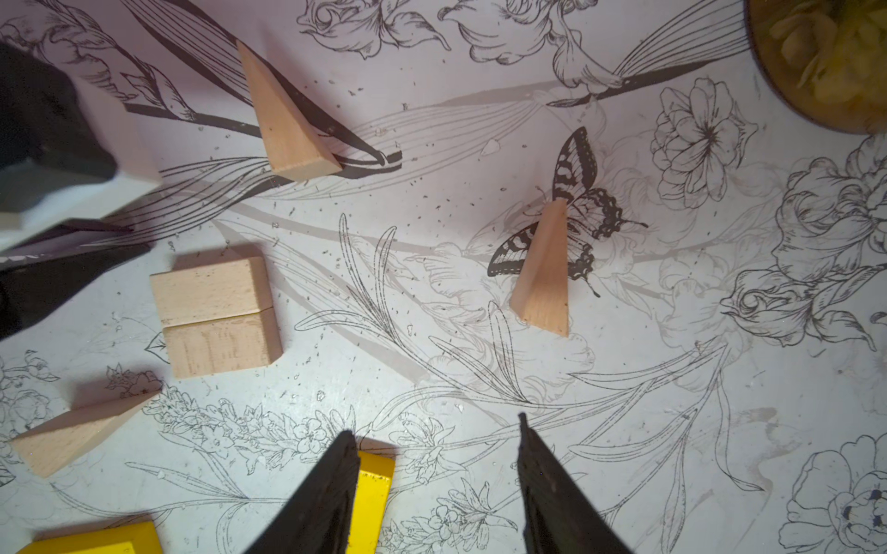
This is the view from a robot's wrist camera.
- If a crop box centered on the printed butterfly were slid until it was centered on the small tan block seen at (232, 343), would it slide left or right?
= left
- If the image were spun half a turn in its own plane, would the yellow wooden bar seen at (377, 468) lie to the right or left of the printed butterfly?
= right
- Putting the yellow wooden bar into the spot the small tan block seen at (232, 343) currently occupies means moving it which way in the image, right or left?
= left
